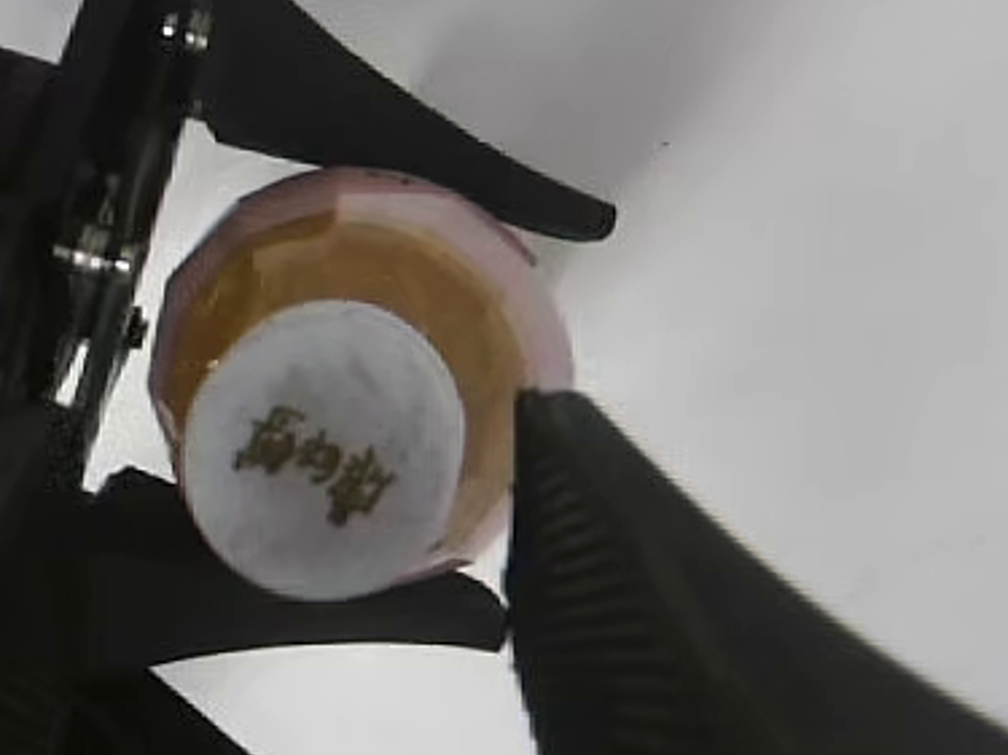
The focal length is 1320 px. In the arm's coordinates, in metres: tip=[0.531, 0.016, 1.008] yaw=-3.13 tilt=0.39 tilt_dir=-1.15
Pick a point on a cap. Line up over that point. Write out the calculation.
Cap: at (329, 447)
Going straight down, the gripper lands at: (317, 458)
Error right in the picture ≈ 0.001 m
Error up in the picture ≈ 0.001 m
Picture right, in the arm's axes = (cos(yaw), sin(yaw)) = (cos(-3.13), sin(-3.13)) = (-1.000, -0.012)
Picture up, in the arm's axes = (-sin(yaw), cos(yaw)) = (0.012, -1.000)
Move = error right * picture right + error up * picture up = 0.001 * (-1.000, -0.012) + 0.001 * (0.012, -1.000) = (-0.001, -0.001) m
Goal = tip + move = (0.531, 0.016) + (-0.001, -0.001) = (0.530, 0.015) m
Length of the move = sqrt((-0.001)^2 + (-0.001)^2) = 0.001 m
Lined up already (within 0.02 m)? 0.001 < 0.02, so yes
